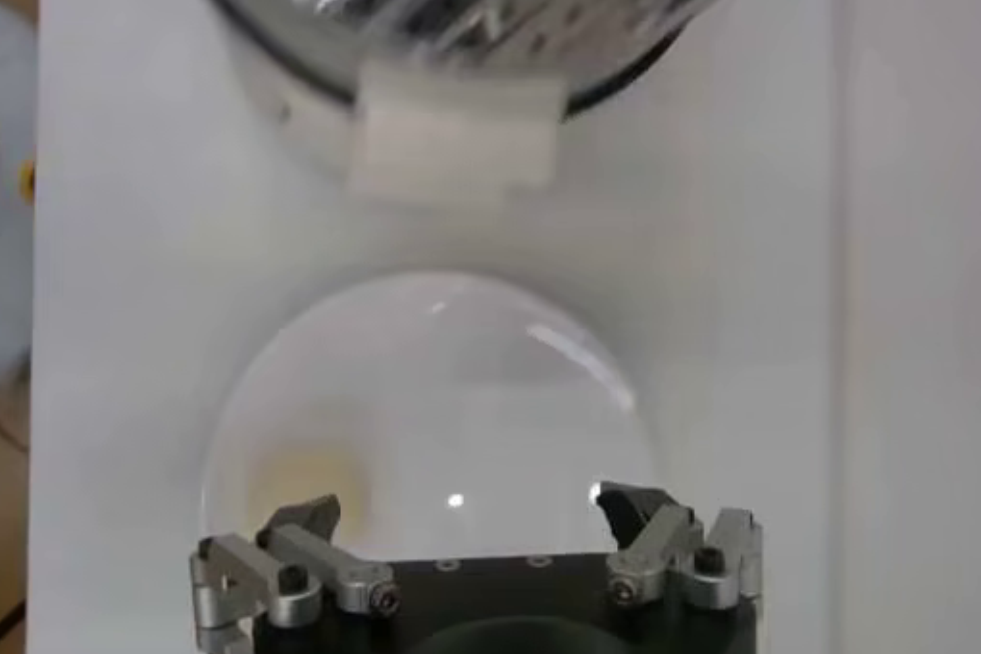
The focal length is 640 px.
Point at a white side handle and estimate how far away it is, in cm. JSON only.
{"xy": [452, 147], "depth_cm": 27.8}
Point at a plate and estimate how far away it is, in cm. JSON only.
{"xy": [433, 376], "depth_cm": 46.4}
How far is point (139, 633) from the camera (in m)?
0.429
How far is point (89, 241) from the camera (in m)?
0.425
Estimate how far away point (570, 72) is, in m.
0.267
